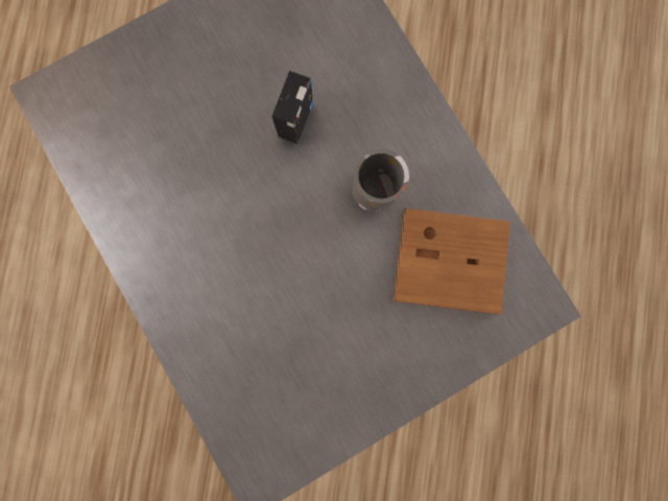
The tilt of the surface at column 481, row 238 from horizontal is 0 degrees.
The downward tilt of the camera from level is 85 degrees.
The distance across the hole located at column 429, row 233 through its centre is 1 centimetre.
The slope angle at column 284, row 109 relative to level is 0 degrees.
